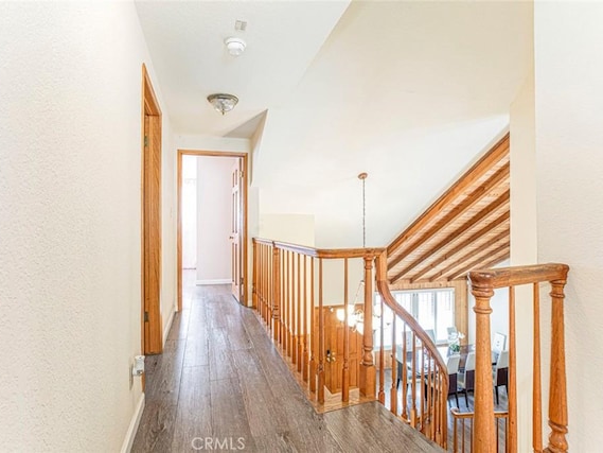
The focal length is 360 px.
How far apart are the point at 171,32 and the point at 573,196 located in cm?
216

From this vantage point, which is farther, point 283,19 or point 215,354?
point 215,354

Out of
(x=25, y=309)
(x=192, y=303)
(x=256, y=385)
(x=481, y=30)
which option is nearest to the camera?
(x=25, y=309)

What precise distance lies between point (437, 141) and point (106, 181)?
160 inches

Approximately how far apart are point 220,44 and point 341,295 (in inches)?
209

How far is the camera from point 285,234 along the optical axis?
5543 mm

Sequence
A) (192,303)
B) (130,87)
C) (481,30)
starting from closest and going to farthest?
1. (130,87)
2. (481,30)
3. (192,303)

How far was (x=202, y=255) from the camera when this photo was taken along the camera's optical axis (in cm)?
641

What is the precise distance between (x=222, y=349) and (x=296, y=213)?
296 cm

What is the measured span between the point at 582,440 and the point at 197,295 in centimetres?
472

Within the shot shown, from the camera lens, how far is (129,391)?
1.74 m

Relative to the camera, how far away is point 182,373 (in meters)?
2.47

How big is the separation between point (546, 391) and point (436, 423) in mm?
2077

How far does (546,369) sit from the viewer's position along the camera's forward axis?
1.27 meters

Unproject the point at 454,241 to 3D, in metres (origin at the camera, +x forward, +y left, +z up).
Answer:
(6.94, -2.93, -0.28)

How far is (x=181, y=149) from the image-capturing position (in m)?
4.28

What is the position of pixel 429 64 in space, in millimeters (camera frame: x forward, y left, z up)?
(3174, -1126, 1422)

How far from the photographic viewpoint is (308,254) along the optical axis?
2390mm

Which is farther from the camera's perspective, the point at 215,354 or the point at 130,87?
the point at 215,354

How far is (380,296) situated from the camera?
7.12 feet

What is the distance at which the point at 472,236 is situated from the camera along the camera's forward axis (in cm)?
683

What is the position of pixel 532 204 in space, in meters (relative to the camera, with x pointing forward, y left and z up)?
(3.05, -1.95, 0.19)

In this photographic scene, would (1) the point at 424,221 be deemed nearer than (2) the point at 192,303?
No
